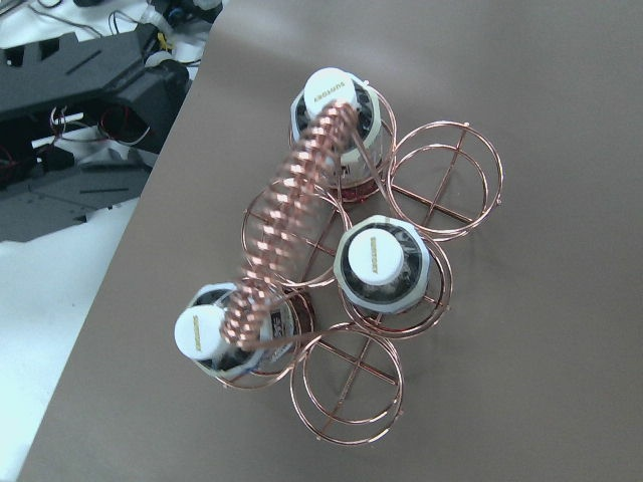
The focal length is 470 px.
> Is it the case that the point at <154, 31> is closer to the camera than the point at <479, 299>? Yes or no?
no
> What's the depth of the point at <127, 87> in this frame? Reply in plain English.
It's about 0.495 metres away.
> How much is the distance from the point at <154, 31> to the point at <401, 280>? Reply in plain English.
Around 0.518 metres, point to point.
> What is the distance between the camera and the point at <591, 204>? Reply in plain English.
About 0.443 metres from the camera.
